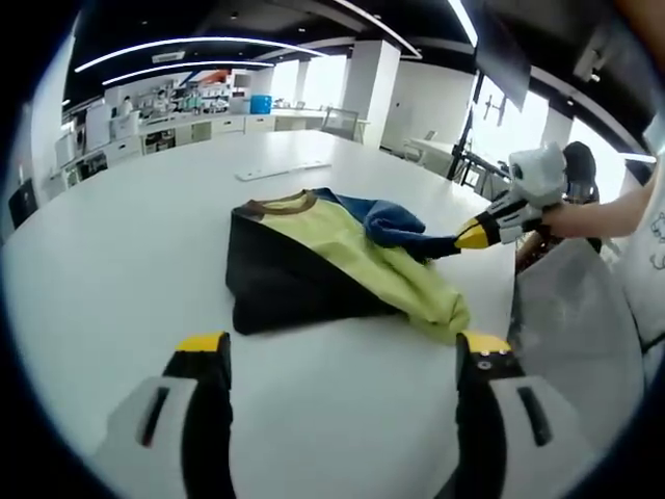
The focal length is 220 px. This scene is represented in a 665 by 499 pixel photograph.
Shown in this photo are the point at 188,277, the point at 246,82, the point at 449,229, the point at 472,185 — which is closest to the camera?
the point at 188,277

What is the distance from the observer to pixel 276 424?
0.122m

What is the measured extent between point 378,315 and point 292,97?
705.8cm

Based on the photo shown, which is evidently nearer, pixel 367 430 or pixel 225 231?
pixel 367 430

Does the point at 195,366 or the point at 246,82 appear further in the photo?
the point at 246,82

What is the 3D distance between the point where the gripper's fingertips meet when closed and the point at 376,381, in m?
0.092

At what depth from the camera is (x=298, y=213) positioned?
1.216 feet

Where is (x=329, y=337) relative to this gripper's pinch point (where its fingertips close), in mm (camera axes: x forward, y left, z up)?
(76, 9, -40)

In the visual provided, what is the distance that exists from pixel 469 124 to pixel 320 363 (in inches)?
44.39

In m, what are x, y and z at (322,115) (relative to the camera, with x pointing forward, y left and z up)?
(2.953, 0.293, 1.968)

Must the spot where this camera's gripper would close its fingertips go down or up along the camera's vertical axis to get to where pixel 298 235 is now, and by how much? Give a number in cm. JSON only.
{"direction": "up", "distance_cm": 6.4}

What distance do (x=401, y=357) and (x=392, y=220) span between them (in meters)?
0.187

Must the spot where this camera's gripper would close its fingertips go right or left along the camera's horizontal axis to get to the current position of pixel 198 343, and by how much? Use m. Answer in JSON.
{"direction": "left", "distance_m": 0.067}

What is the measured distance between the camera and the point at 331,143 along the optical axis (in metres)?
0.926

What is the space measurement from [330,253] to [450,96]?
5400 mm

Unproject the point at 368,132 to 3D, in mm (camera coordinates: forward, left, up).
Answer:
(4226, -565, 2375)

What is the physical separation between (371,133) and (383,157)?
4022 millimetres

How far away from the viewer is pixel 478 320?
241 millimetres

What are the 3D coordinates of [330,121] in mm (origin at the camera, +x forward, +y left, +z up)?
(2873, 159, 1812)

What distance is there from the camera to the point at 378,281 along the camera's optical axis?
209 millimetres

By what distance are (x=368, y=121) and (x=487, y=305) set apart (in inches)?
168.33

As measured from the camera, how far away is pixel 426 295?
0.208 m

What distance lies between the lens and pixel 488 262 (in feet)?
1.184

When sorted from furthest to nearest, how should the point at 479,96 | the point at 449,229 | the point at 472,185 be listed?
the point at 472,185 > the point at 479,96 > the point at 449,229

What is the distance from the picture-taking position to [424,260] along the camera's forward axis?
0.939 ft

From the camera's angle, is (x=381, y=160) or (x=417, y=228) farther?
(x=381, y=160)

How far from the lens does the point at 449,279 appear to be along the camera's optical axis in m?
0.303
